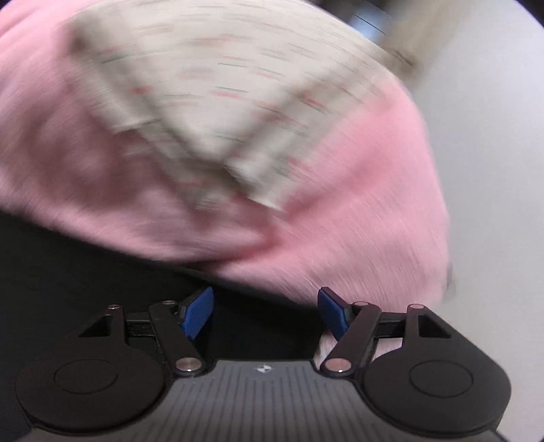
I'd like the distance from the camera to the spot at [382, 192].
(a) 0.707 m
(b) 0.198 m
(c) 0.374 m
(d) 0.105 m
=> (b)
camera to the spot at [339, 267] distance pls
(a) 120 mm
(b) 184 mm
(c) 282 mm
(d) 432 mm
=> (b)
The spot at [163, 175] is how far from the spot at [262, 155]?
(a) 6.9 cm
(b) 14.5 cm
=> (a)
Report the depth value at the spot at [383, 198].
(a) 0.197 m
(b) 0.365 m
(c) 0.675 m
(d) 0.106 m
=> (a)
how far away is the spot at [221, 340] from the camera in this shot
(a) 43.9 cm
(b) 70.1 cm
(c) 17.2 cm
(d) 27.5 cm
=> (c)
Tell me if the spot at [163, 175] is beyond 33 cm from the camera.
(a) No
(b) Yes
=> (a)
